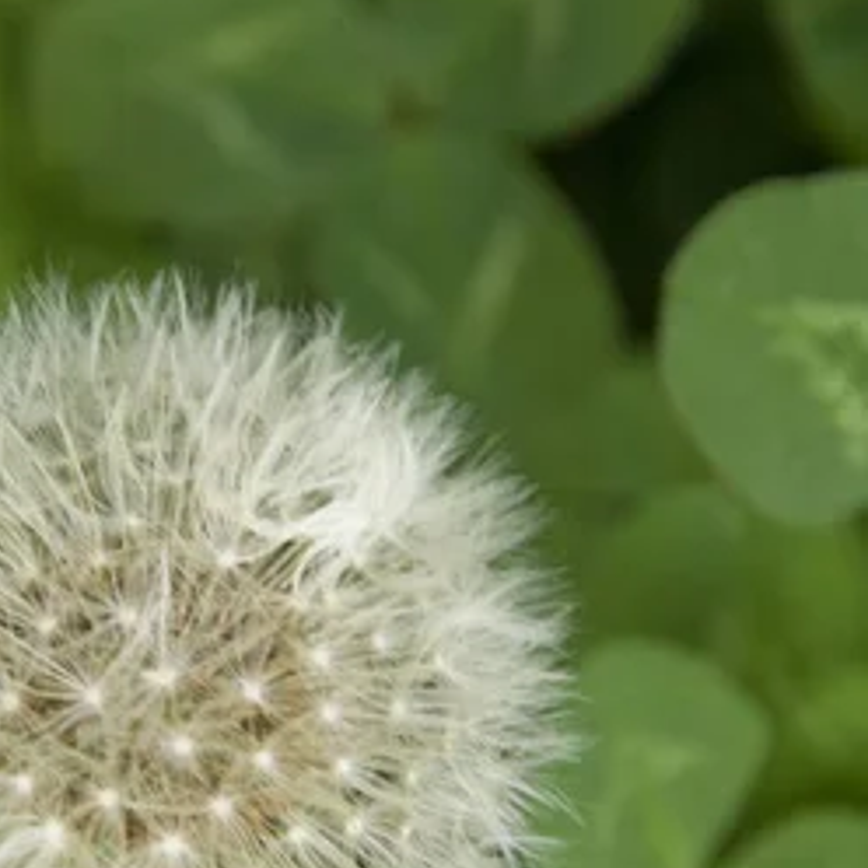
more remote of the round green leaf seen at [208, 82] and the white dandelion puff ... the round green leaf
the spot at [414, 740] camera depth ... 8.0 in
larger camera distance the spot at [369, 260] or the spot at [400, 792] ... the spot at [369, 260]
the spot at [229, 393] range from camera ... 8.1 in
